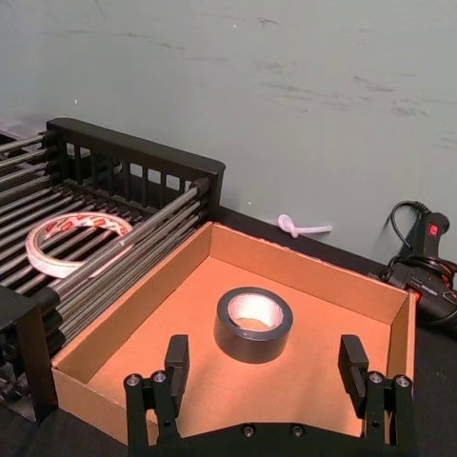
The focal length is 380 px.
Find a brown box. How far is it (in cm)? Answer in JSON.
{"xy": [332, 300], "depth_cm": 35.4}
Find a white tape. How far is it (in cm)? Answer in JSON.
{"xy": [53, 267], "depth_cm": 30.5}
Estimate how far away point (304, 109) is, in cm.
40.3
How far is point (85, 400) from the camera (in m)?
0.212
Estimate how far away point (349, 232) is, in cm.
44.2
